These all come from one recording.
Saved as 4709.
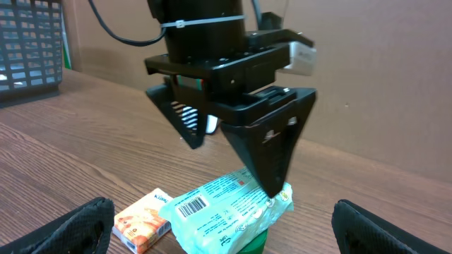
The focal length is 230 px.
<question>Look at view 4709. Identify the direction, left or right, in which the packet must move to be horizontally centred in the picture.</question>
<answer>right</answer>
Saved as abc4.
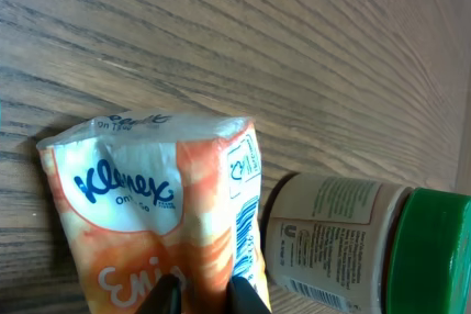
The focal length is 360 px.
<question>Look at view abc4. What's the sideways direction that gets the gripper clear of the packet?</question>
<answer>right</answer>
